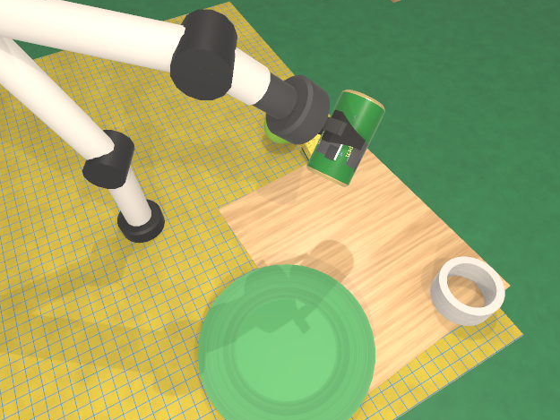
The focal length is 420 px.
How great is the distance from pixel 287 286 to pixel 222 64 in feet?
1.354

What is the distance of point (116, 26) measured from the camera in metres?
0.399

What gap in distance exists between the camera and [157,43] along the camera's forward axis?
1.308 feet

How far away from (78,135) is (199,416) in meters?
0.430

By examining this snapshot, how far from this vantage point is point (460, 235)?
161.8 cm

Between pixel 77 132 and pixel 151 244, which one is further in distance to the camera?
pixel 151 244

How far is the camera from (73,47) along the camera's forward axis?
1.359 feet

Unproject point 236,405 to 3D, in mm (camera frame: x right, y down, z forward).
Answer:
(-62, 279, 594)

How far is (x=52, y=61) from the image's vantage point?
41.97 inches

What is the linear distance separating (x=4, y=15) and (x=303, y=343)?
1.839 feet

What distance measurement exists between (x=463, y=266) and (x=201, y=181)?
51.1cm

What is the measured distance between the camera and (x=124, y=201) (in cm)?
68.0

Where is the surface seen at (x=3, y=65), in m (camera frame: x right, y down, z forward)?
(-0.312, -0.163, 0.467)

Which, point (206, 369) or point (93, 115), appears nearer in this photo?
point (206, 369)

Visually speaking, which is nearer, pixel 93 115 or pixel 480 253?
pixel 93 115

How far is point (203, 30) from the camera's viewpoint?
39.4 centimetres

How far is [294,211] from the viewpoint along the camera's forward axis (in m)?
0.798

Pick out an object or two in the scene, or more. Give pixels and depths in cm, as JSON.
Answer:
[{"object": "can", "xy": [347, 157], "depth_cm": 55.8}, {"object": "plate", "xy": [286, 349], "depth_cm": 64.8}]
